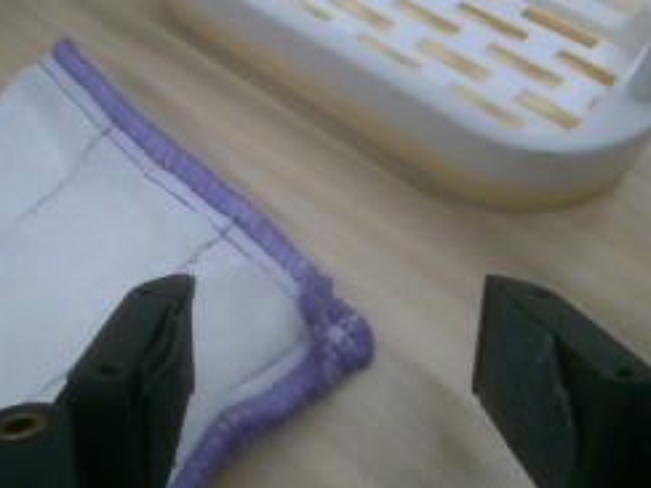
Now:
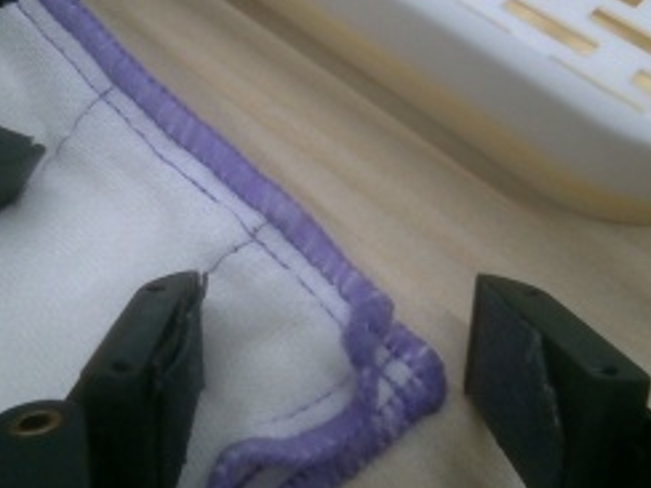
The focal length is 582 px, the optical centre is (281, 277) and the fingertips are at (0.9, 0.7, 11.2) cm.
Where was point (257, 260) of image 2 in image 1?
[226, 251]
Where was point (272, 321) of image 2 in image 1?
[240, 296]
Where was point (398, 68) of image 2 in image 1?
[335, 99]
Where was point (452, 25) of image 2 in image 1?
[368, 64]
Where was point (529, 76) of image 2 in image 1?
[430, 104]
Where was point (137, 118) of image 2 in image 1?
[132, 149]
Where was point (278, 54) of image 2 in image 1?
[243, 93]
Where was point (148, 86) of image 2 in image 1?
[139, 124]
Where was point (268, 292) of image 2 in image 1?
[236, 274]
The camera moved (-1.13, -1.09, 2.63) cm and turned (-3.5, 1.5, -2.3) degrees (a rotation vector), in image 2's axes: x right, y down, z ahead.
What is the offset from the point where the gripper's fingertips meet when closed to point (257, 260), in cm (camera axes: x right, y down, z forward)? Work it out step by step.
Match in image 1: (226, 251)
Lens distortion: small
Corrected for the turn = (226, 251) rotated by (3.5, -1.5, 2.3) degrees = (212, 213)
Parallax in y = 213 − 260 = -47 px
Pixels from centre = 213 − 277 = -64 px
Depth = (focal length × move down − pixels from centre × move ahead) ÷ parallax = (582 × (-1.09) − (-64) × 2.63) ÷ (-47) = (-634.38 − (-168.32)) ÷ (-47) = -466.06 ÷ (-47) = 9.9 cm
Right of the camera = (x − centre x) × depth ÷ focal length = (257 − 281) × 9.9 ÷ 582 = -0.4 cm
Down from the camera = (y − centre y) × depth ÷ focal length = (260 − 277) × 9.9 ÷ 582 = -0.3 cm
From the fingertips = (right, down, depth) − fingertips = (-0.4, -0.3, 9.9) − (0.9, 0.7, 11.2) = (-1.3, -1.0, -1.3) cm
Between the fingers? maybe
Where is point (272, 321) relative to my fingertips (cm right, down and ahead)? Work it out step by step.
Match in image 1: (240, 296)
Lens distortion: small
Corrected for the turn = (240, 296) rotated by (3.5, -1.5, 2.3) degrees = (225, 258)
Parallax in y = 258 − 321 = -63 px
Pixels from centre = 258 − 277 = -19 px
Depth = (focal length × move down − pixels from centre × move ahead) ÷ parallax = (582 × (-1.09) − (-19) × 2.63) ÷ (-63) = (-634.38 − (-49.97)) ÷ (-63) = -584.41 ÷ (-63) = 9.3 cm
Right of the camera = (x − centre x) × depth ÷ focal length = (272 − 281) × 9.3 ÷ 582 = -0.1 cm
Down from the camera = (y − centre y) × depth ÷ focal length = (321 − 277) × 9.3 ÷ 582 = 0.7 cm
From the fingertips = (right, down, depth) − fingertips = (-0.1, 0.7, 9.3) − (0.9, 0.7, 11.2) = (-1.0, 0.0, -1.9) cm
Between the fingers? yes
